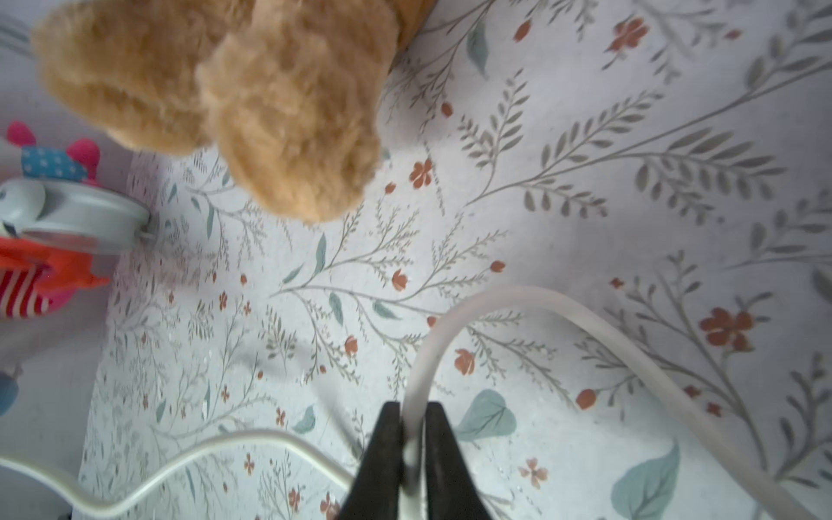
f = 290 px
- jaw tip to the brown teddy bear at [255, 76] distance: 4.3 inches.
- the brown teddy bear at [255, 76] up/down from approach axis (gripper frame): Up 3.7 inches.
